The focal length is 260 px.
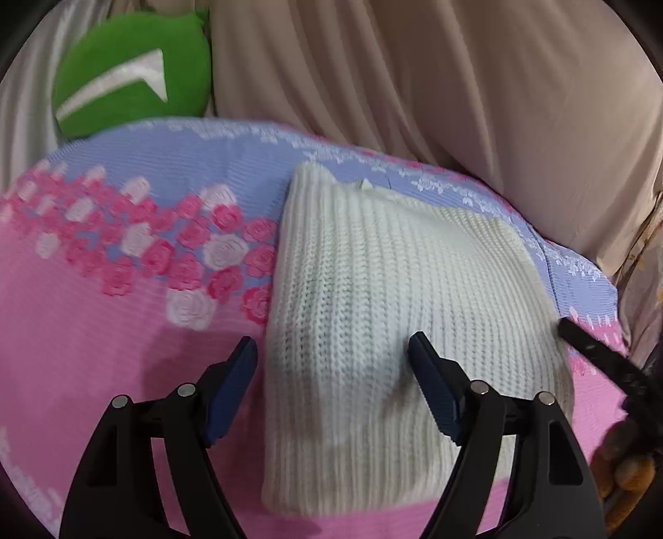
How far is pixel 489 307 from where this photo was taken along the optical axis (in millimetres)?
150

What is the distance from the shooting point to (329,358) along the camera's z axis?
0.113m

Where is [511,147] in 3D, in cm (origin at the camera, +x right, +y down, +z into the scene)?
(32.1, -22.3, 33.3)

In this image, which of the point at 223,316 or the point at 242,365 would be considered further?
the point at 223,316

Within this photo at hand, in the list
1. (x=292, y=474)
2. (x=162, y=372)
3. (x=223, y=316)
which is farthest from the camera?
(x=223, y=316)

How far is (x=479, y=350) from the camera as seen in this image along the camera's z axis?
0.129 m

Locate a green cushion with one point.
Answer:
[132,71]

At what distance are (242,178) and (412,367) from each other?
0.773 feet

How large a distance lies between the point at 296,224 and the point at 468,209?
0.287 metres

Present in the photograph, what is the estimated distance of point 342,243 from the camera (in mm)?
155

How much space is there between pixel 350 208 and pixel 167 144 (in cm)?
27.1

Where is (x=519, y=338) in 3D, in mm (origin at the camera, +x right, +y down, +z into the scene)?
(130, 45, 138)

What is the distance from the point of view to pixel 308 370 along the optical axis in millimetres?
111

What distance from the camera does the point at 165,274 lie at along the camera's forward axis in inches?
6.61

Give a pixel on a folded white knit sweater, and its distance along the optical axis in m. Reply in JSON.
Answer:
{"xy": [398, 299], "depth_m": 0.136}

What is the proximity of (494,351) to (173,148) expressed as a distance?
0.382 meters

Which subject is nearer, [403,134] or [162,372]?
[162,372]

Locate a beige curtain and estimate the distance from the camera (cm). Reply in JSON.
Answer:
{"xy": [456, 83], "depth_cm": 28.3}

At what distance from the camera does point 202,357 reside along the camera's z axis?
0.142m

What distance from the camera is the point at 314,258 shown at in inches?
5.86
